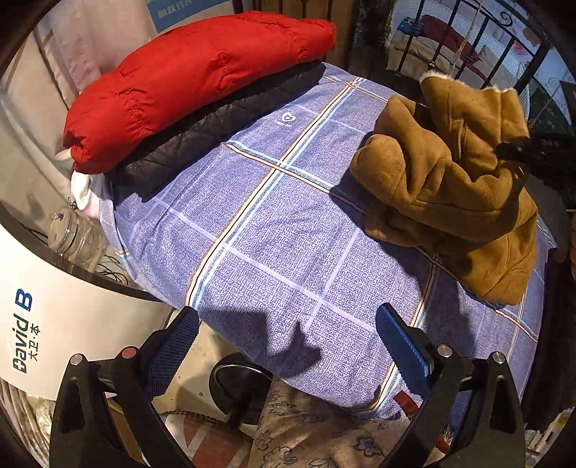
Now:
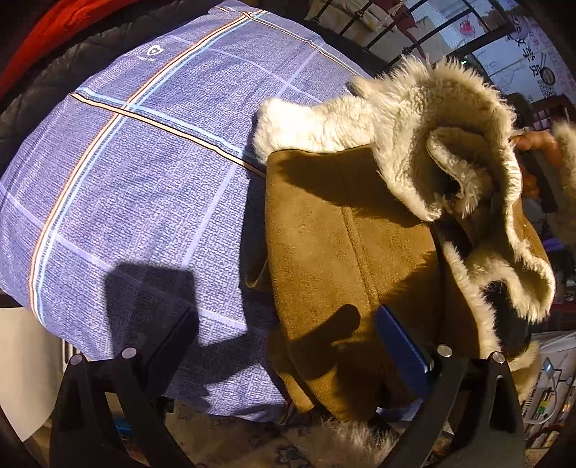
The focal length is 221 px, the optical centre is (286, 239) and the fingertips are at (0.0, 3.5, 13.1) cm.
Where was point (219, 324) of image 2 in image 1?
[348, 321]
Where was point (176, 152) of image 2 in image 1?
[326, 204]
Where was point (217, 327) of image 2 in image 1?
[347, 323]
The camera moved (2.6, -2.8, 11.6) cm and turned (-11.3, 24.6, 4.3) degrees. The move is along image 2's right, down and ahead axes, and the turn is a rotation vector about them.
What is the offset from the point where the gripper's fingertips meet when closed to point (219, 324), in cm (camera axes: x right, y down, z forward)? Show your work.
In image 1: (348, 321)
Lens distortion: small
Without the rotation = (348, 321) rotated by (11.3, -24.6, -4.3) degrees = (254, 271)
Parallax in y = 271 - 324 = -53 px
Pixels from centre = 271 - 239 = 32 px
Depth = (focal length * move down - pixels from centre * move ahead) / parallax = (221 * (-2.8) - 32 * 11.6) / (-53) = (-618.8 - 371.2) / (-53) = -990 / (-53) = 18.7 cm
Right of the camera ~ -6.3 cm
Down from the camera ~ 7.8 cm
From the fingertips = (right, down, depth) - fingertips = (-6.3, 7.8, 18.7) - (0.0, 3.5, 13.1) = (-6.3, 4.3, 5.6) cm
Between the fingers? no
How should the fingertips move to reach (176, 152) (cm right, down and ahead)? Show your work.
In image 1: (326, 204)
Lens distortion: too large to triangulate
Depth by eye ~ 19.5 cm
Right of the camera ~ -11.4 cm
Down from the camera ~ -9.0 cm
From the fingertips = (right, down, depth) - fingertips = (-11.4, -9.0, 19.5) - (0.0, 3.5, 13.1) = (-11.4, -12.5, 6.4) cm
Between the fingers? no
